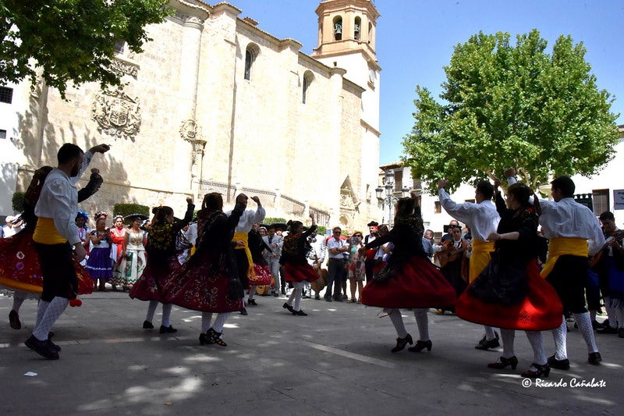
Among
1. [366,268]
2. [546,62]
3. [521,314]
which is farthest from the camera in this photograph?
[546,62]

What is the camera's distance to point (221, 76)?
3084cm

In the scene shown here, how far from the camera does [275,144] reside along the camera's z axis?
115 ft

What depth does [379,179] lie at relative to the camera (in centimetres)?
5631

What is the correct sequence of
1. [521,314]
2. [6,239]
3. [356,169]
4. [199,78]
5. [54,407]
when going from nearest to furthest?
[54,407]
[521,314]
[6,239]
[199,78]
[356,169]

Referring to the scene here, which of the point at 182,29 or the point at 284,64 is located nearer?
the point at 182,29

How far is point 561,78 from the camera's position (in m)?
24.2

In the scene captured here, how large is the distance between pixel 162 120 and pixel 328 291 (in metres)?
17.7

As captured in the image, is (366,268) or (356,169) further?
(356,169)

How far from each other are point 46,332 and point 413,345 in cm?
438

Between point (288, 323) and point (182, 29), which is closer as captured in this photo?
point (288, 323)

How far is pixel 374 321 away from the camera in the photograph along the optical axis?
8.96 metres

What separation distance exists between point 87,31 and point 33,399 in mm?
9540

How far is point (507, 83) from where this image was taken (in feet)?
81.6

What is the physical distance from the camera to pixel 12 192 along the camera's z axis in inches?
827

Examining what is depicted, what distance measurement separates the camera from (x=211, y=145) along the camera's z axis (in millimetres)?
30609

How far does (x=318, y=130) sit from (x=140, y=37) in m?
26.6

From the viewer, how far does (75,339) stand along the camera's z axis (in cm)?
589

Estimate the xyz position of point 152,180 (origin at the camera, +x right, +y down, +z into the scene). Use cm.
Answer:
(-881, -151, 2689)

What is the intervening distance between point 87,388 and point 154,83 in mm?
25572

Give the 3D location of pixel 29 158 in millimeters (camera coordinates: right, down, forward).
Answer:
(-12792, -2258, 22031)

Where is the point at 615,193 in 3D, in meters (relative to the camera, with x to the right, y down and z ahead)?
(7.05, -0.33, 11.34)

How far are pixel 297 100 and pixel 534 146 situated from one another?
18105 mm
